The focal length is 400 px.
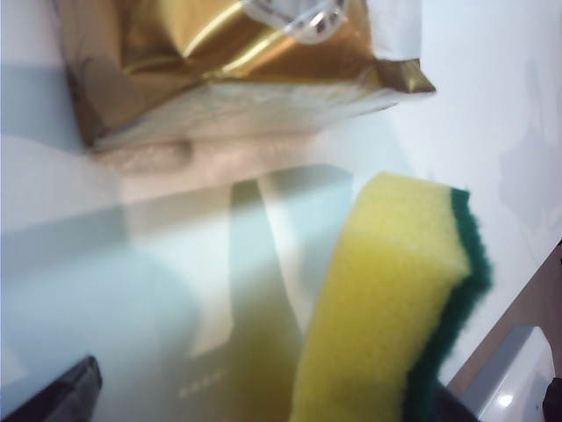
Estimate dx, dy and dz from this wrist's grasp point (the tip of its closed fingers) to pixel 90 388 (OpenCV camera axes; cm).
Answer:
(-3.5, 0.1, -0.5)

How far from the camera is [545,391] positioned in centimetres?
38.7

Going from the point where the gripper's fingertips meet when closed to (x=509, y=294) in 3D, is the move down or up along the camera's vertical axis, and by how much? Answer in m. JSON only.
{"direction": "down", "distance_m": 0.029}

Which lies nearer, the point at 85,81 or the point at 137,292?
the point at 85,81

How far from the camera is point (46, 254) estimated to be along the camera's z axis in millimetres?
97

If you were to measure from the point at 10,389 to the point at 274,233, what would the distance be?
8.9 centimetres

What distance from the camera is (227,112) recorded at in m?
0.10

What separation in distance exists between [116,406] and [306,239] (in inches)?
3.40

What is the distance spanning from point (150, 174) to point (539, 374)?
418 millimetres

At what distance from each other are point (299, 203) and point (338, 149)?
35mm

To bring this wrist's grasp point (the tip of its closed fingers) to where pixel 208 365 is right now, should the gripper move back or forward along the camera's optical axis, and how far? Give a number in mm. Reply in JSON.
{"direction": "forward", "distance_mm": 32}

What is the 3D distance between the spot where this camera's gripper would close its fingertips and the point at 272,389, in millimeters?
57

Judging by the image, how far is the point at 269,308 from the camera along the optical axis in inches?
5.74

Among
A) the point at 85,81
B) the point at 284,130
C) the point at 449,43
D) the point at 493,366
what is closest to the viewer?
the point at 85,81

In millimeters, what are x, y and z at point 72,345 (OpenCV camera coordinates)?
(-54, 33, 100)

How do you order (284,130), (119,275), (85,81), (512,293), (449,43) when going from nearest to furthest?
(85,81) → (119,275) → (284,130) → (449,43) → (512,293)

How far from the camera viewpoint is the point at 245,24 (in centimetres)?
7.0

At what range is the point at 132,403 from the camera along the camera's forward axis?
11.0cm

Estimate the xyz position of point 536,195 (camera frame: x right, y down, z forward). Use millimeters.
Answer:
(243, -16, 391)

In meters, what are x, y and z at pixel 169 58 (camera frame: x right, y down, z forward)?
(-0.021, -0.027, 0.070)

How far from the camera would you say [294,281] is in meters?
0.15

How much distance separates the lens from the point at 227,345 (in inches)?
5.21

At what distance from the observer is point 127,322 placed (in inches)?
4.33

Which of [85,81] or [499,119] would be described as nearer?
[85,81]

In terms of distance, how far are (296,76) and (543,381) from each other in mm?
437

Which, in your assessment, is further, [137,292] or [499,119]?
[499,119]

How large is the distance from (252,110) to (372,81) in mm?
32
